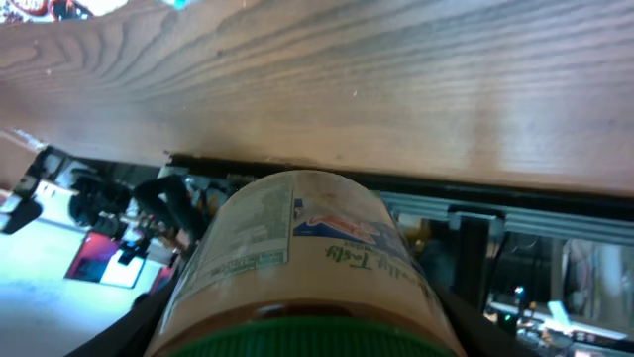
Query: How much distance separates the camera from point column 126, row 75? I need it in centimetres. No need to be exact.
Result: I'd say 28 cm.
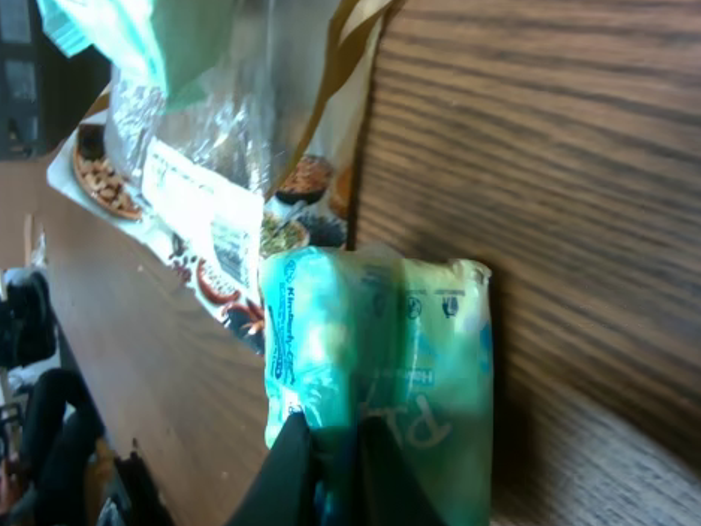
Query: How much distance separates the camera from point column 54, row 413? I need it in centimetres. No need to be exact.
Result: I'd say 174 cm.
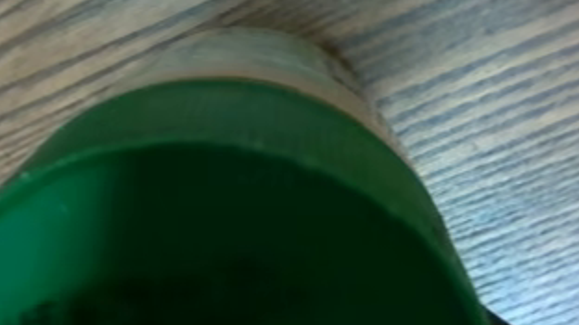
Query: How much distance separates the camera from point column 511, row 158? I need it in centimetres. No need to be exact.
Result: I'd say 15 cm.
